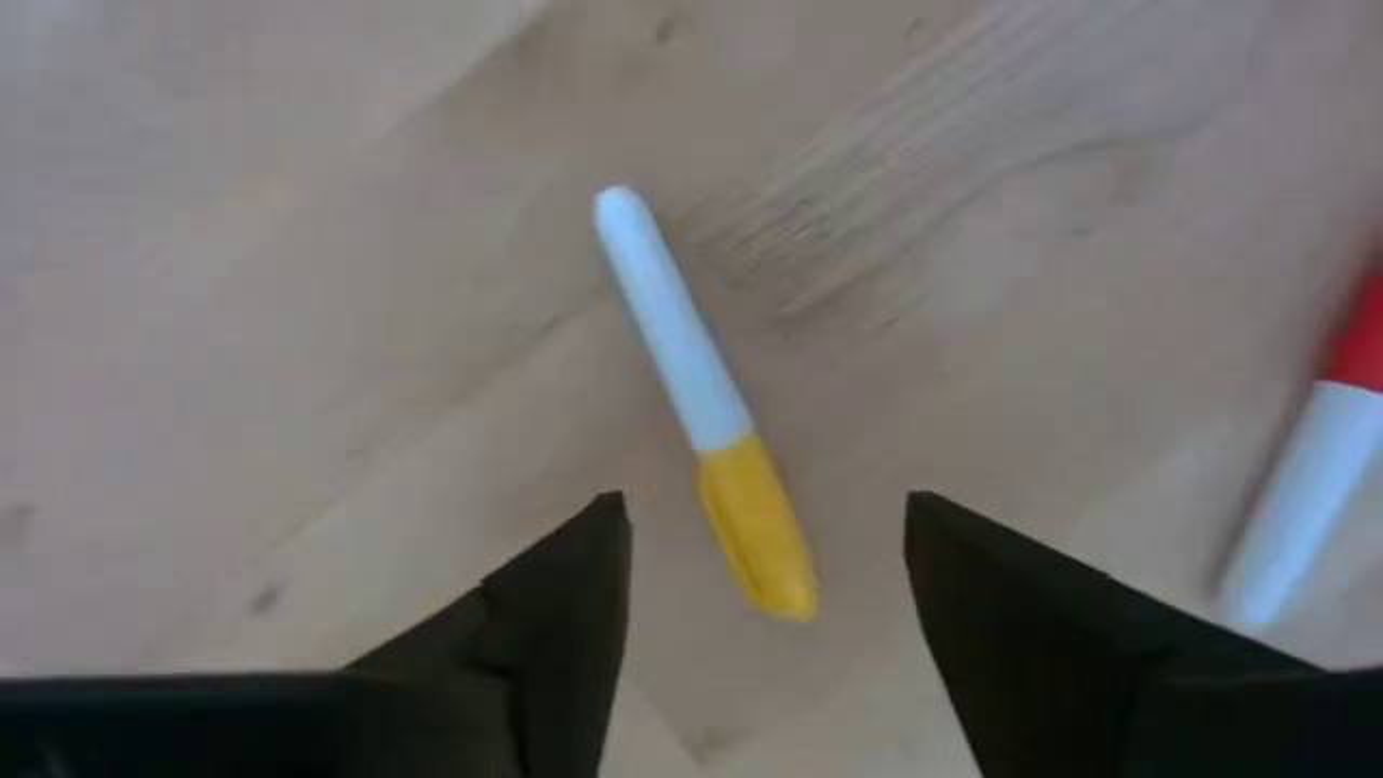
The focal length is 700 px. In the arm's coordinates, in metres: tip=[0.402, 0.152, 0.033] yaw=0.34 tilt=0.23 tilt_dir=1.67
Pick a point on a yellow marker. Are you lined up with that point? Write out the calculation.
Yellow marker: at (703, 405)
Where the gripper would land: (744, 483)
Error right in the picture ≈ -0.008 m
Error up in the picture ≈ 0.014 m
Picture right, in the arm's axes = (cos(yaw), sin(yaw)) = (cos(0.34), sin(0.34)) = (0.943, 0.333)
Picture up, in the arm's axes = (-sin(yaw), cos(yaw)) = (-0.333, 0.943)
Move = error right × picture right + error up × picture up = -0.008 × (0.943, 0.333) + 0.014 × (-0.333, 0.943) = (-0.012, 0.011) m
New position = tip + move = (0.402, 0.152) + (-0.012, 0.011) = (0.390, 0.163) m
Length of the move = √((-0.012)² + 0.011²) = 0.016 m
Lined up (within 0.02 m)? 0.016 < 0.02, so yes
